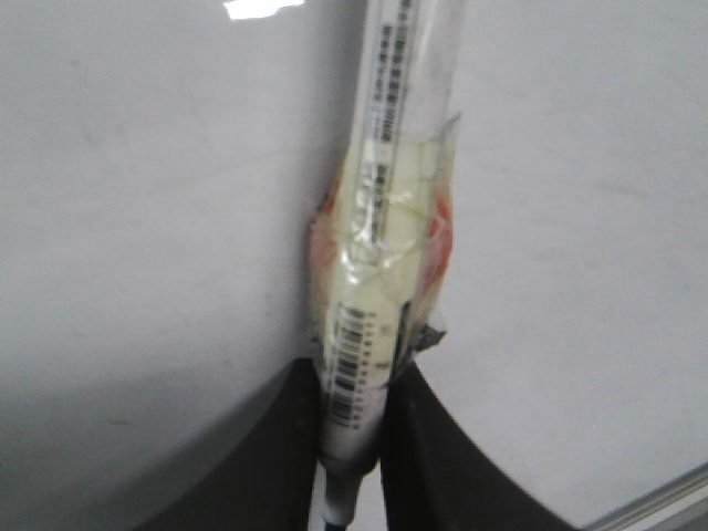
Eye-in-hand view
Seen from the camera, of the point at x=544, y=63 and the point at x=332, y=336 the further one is the point at x=544, y=63.
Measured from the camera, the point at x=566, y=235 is 14.2 cm away.
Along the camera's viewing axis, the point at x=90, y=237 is 9.7 cm out.
